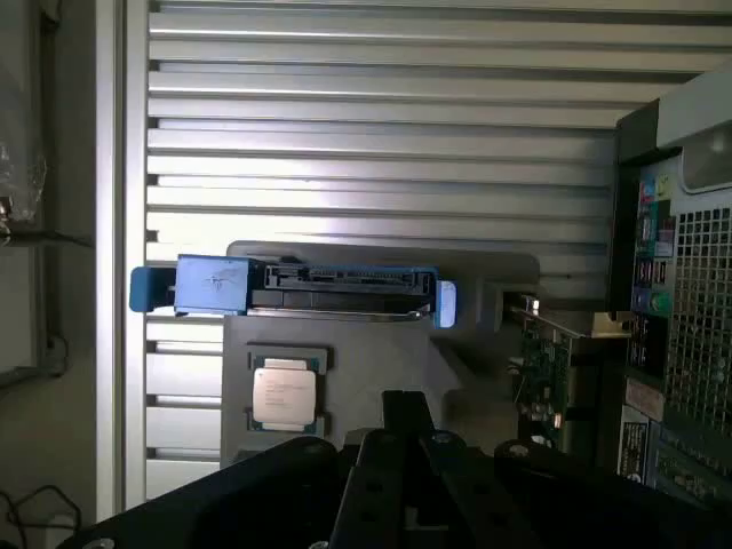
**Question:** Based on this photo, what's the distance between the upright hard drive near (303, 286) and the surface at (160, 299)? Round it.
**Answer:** 5 cm.

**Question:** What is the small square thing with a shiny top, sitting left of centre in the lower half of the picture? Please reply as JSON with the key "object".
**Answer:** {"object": "cpu"}

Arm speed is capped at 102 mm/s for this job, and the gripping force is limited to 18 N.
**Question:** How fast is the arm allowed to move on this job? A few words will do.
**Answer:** At most 102 mm/s

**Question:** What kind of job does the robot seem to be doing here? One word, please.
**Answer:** Assembly

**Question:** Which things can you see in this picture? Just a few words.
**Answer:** CPU, hard drive, circuit card, grey holder, computer case, black gripper

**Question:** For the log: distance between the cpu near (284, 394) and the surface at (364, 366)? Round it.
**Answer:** 6 cm.

